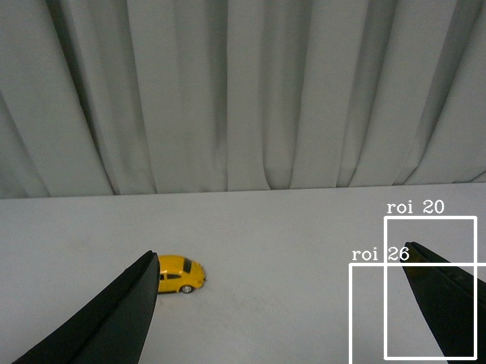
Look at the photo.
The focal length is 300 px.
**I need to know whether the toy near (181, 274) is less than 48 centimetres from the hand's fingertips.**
yes

